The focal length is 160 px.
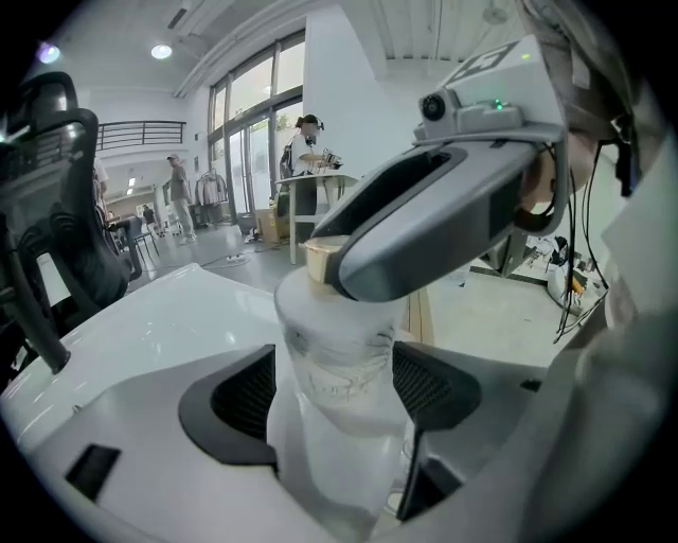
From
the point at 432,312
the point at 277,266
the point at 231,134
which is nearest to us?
the point at 432,312

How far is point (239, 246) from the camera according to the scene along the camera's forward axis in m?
2.06

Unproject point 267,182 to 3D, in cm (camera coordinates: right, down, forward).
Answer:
(-151.9, -184.4, 303.0)

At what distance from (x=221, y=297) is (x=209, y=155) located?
571.0 cm

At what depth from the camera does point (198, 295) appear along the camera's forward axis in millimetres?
215

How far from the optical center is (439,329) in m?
1.09

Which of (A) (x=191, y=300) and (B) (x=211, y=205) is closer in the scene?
(A) (x=191, y=300)

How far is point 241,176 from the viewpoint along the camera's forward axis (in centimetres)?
319.9

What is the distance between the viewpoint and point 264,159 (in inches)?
111.64

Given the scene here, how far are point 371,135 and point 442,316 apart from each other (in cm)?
234.3

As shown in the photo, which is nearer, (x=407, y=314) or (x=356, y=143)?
(x=407, y=314)

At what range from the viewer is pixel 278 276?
1.35m

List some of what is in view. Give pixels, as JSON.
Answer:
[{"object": "clear plastic bottle", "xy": [341, 351]}]

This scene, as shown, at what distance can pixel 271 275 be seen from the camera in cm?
136.5

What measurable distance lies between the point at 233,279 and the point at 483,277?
10.071 feet

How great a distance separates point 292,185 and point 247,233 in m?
2.03

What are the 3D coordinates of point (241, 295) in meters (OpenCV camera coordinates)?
(-0.144, 0.039, 0.214)

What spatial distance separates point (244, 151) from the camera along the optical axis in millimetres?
2892
